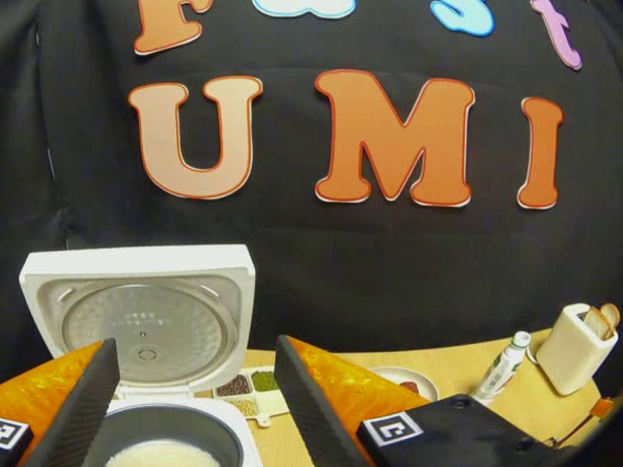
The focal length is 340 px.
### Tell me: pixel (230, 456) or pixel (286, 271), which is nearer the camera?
Pixel (230, 456)

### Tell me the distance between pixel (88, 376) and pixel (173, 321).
Roughly 25 centimetres

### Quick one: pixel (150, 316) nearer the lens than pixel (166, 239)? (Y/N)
Y

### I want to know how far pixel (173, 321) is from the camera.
Roughly 32 centimetres

